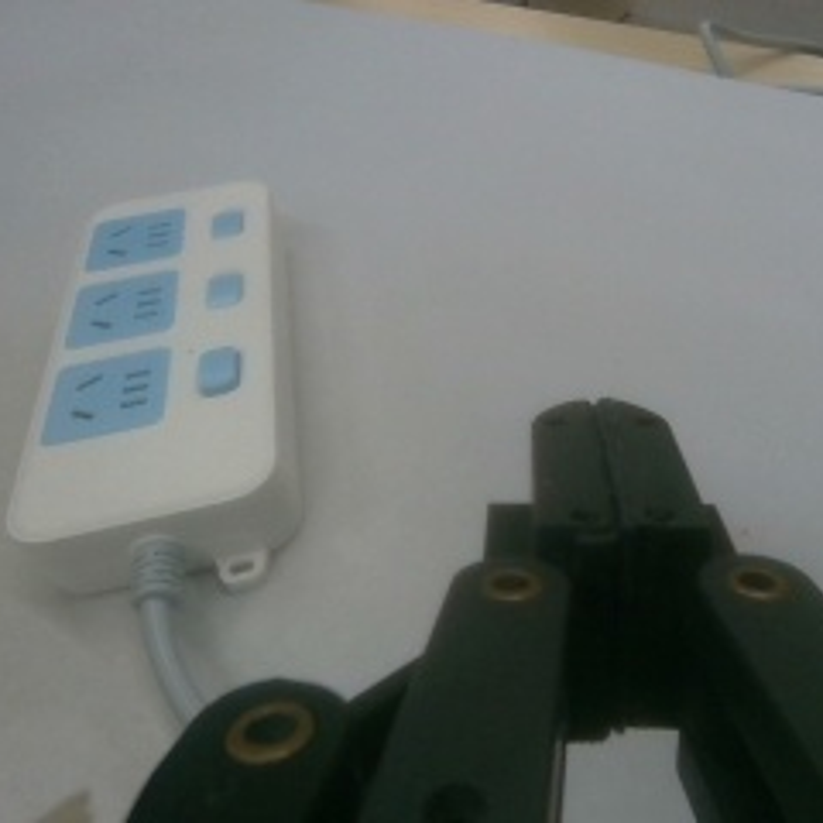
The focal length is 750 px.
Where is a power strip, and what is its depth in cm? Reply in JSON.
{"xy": [156, 461], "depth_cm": 20.3}
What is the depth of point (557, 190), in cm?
34.0
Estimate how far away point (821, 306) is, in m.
0.28
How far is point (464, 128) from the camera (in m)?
0.38
